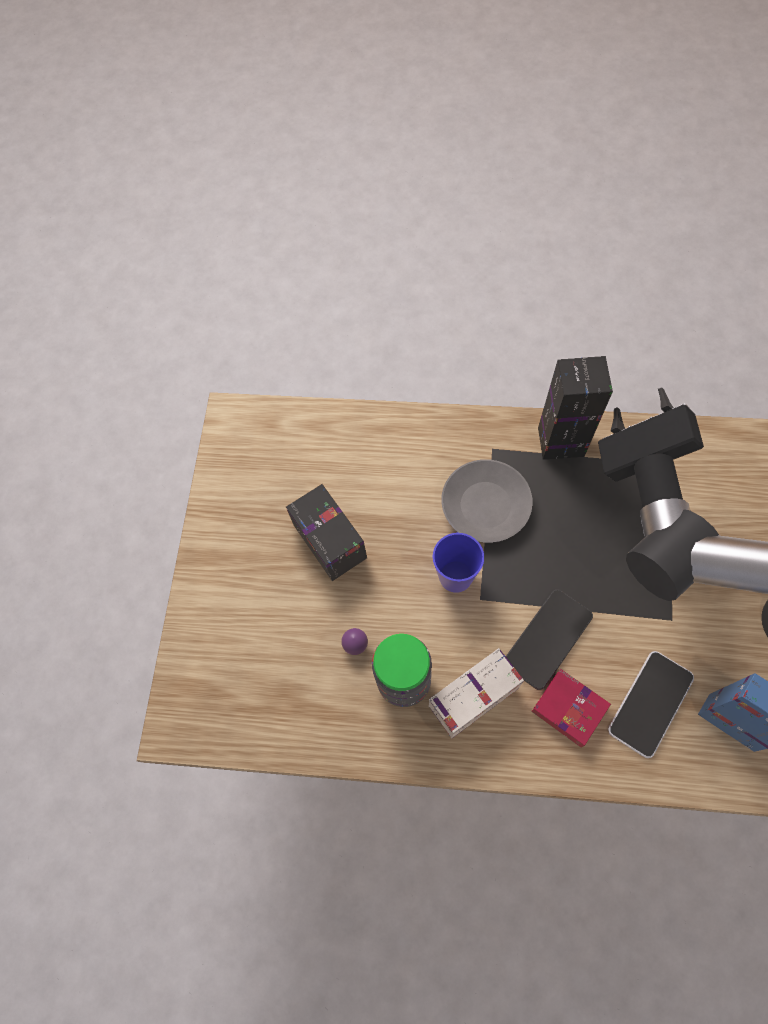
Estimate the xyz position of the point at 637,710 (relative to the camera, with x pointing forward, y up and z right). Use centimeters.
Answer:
(115.9, -30.5, 39.0)

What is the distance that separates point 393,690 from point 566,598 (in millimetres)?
348

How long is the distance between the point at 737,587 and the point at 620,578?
0.909 ft

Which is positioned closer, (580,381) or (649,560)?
(649,560)

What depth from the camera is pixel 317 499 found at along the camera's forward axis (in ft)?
4.056

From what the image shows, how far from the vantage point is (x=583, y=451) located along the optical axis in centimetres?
131.7

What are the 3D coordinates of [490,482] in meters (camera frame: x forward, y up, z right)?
(1.322, 0.052, 0.187)

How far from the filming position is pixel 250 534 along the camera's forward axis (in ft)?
4.302

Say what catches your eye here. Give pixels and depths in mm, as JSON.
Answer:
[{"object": "plate", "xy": [487, 500], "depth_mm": 1310}, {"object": "phone", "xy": [651, 704], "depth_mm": 1161}]

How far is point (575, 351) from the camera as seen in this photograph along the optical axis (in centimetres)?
240.9

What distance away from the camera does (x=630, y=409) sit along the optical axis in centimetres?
231.9

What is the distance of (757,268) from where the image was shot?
2499 mm

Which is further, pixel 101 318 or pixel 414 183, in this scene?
pixel 414 183

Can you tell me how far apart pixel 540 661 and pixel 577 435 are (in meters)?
0.379

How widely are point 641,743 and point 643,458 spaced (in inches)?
16.98

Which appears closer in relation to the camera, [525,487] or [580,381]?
[580,381]

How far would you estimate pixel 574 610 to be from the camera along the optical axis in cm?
122.3

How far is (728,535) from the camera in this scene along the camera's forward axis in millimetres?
1269
